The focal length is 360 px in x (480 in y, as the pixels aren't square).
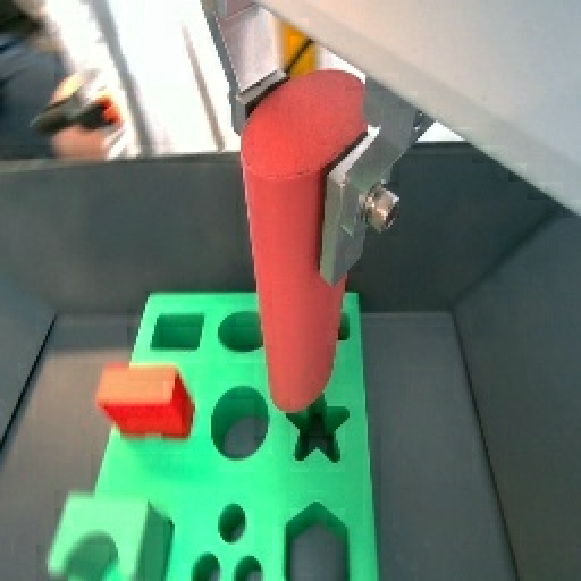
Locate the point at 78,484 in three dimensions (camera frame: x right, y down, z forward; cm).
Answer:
(-20.5, 14.5, 34.9)

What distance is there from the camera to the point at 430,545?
0.990 feet

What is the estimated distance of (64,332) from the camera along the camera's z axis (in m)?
0.443

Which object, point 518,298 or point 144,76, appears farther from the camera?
point 144,76

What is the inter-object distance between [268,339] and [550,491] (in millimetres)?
260

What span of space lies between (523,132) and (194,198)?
1.121 ft

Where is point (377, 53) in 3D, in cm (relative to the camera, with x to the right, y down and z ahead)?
(2.0, -3.8, 7.4)

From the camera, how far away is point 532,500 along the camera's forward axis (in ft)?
0.949

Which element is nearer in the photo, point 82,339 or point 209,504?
point 209,504

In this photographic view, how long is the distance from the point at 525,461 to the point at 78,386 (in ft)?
1.497

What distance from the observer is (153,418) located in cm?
29.2

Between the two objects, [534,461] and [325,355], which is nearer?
[325,355]

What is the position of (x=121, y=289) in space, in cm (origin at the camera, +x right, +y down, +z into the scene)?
(-19.7, -0.1, 42.8)

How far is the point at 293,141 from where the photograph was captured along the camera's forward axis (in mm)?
121

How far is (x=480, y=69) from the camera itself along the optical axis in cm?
6.3

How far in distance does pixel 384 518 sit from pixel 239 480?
134 mm

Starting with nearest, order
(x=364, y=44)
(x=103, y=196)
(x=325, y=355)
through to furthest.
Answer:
(x=364, y=44), (x=325, y=355), (x=103, y=196)

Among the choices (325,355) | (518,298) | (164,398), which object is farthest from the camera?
(518,298)

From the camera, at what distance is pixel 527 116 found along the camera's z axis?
61 mm

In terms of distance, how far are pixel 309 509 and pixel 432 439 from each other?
141 mm

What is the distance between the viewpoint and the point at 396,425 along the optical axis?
354mm

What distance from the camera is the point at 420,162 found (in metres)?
0.327

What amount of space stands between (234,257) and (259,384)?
0.121m
